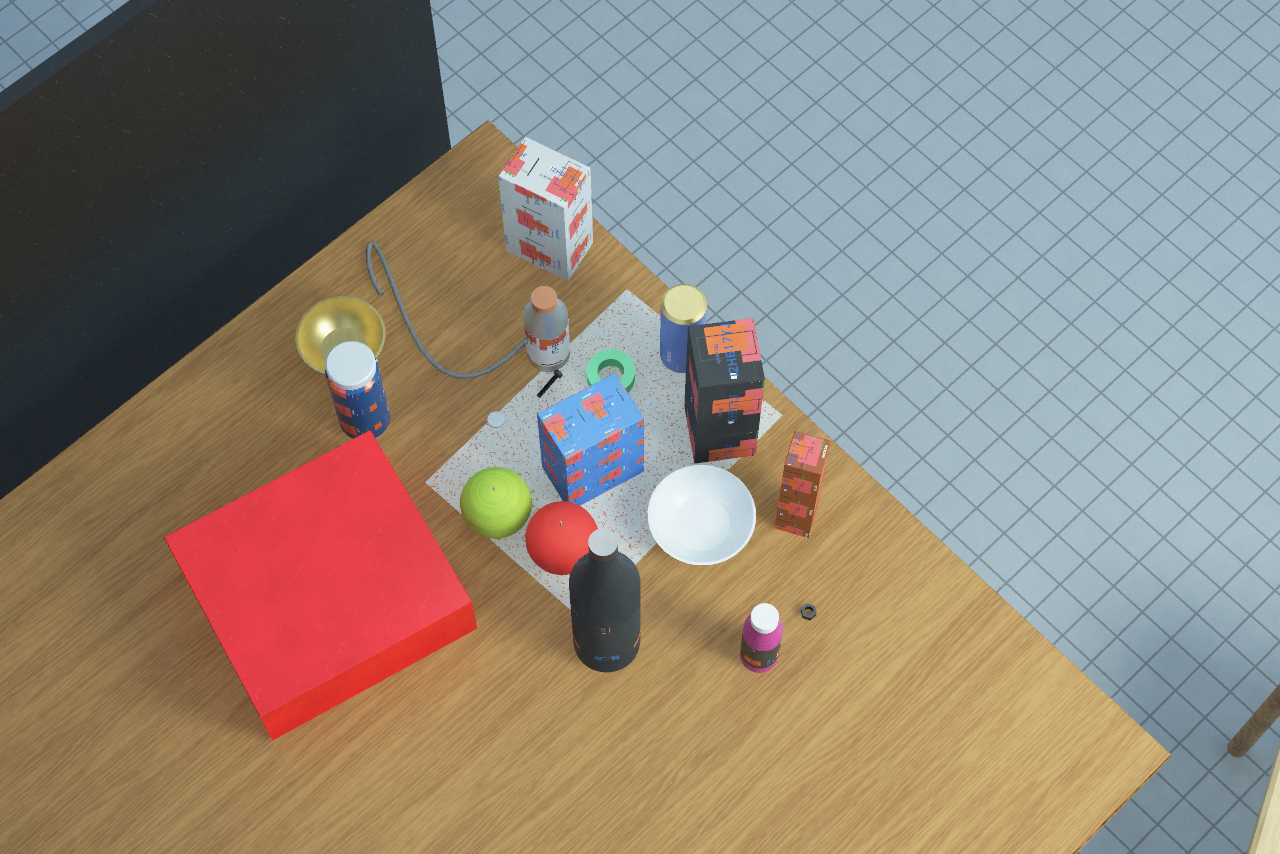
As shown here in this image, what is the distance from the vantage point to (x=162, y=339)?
278.0cm

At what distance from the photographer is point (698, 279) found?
3488 mm

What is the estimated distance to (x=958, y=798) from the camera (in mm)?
2395

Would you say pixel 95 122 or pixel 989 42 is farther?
pixel 989 42

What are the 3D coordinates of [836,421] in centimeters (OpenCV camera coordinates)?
(30.5, -0.9, 338.3)

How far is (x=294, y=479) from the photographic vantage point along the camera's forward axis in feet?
8.060

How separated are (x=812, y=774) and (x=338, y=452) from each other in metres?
0.643

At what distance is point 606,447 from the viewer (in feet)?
7.986

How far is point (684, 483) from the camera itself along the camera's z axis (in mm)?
2533

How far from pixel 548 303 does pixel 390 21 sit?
1.414 ft

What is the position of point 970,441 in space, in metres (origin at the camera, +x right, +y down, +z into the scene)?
(0.511, 0.022, 3.369)

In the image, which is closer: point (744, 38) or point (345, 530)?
point (345, 530)

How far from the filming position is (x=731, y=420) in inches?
97.08

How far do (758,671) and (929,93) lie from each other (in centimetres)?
149.0

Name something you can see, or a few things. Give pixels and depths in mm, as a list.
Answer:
- box (801,483): 2392 mm

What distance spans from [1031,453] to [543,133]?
958 mm

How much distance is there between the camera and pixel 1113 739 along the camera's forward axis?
242.4 cm

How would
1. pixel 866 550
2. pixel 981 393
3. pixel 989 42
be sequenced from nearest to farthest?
pixel 866 550 < pixel 981 393 < pixel 989 42
